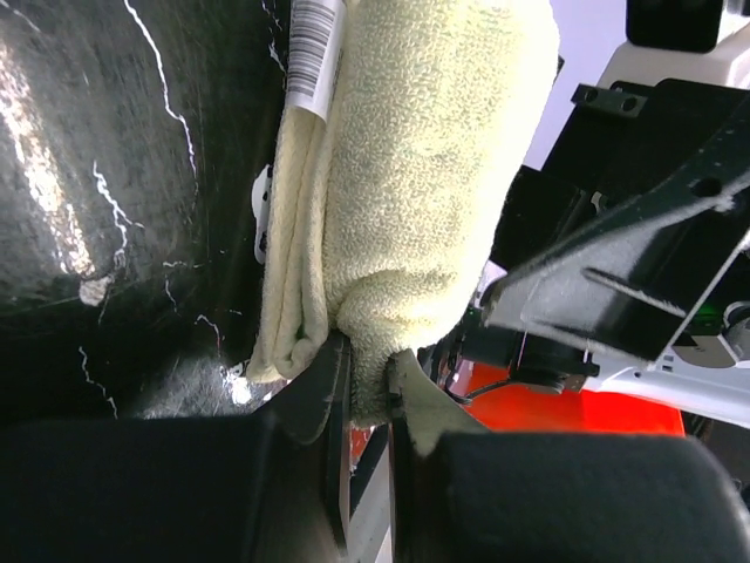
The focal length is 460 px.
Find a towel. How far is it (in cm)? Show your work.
Pixel: (389, 190)
Edges: (278, 146), (495, 227)
Size in the image = sqrt((495 - 278)^2 + (227 - 146)^2) = 232 px
Physical size ≈ 6.7 cm
Distance = focal length * physical size / size in the image = 460 * 6.7 / 232 = 13.3 cm
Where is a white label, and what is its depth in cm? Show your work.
Pixel: (316, 32)
Edges: (290, 56), (337, 60)
Size in the image = sqrt((337 - 290)^2 + (60 - 56)^2) = 47 px
Physical size ≈ 1.3 cm
Distance = focal length * physical size / size in the image = 460 * 1.3 / 47 = 12.7 cm
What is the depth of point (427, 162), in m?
0.121
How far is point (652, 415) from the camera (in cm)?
72.7
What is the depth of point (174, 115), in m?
0.094
